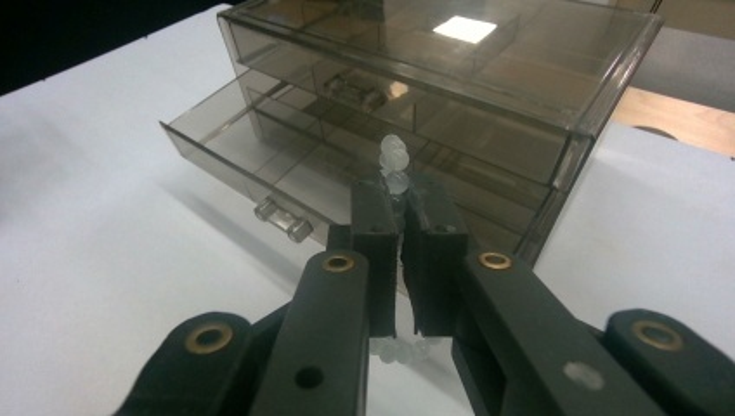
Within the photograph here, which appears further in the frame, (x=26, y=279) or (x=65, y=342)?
(x=26, y=279)

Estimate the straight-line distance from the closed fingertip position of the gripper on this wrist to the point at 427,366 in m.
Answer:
0.111

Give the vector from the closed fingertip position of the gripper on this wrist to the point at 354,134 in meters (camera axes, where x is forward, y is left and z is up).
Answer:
(0.121, 0.016, 0.052)

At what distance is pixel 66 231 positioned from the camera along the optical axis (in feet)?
0.869

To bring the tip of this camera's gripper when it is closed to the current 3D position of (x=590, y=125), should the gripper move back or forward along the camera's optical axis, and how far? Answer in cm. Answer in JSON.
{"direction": "forward", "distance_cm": 3.3}

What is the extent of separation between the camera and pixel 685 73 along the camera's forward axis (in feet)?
4.699

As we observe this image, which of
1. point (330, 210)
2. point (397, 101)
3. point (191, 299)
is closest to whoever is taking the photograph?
point (397, 101)

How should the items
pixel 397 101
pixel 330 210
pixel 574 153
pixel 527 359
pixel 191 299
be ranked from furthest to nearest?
pixel 330 210
pixel 191 299
pixel 397 101
pixel 574 153
pixel 527 359

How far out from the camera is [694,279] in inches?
8.49

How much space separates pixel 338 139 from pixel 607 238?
18.3 cm

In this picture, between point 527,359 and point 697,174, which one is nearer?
point 527,359

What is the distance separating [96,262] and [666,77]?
6.056 feet

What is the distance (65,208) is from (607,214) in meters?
0.390

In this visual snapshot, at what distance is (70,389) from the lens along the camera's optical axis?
19.3 centimetres

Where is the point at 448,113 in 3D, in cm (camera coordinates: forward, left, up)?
(17.9, -3.9, 4.5)

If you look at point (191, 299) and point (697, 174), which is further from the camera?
point (697, 174)

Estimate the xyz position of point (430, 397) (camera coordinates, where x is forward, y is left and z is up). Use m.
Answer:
(0.181, -0.031, -0.092)

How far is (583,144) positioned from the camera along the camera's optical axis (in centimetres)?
14.6

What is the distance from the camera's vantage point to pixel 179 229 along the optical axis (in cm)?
26.1

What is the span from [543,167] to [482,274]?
11.4 centimetres

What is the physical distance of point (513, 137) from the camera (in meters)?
0.165

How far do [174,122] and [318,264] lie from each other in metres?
0.214

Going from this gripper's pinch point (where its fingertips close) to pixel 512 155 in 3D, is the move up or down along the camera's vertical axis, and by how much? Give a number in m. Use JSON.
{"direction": "up", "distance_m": 0.030}

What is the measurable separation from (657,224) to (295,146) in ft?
0.834

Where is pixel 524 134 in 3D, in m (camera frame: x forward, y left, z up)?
(0.161, -0.067, 0.031)

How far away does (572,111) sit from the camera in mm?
152

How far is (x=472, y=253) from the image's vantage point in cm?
7.7
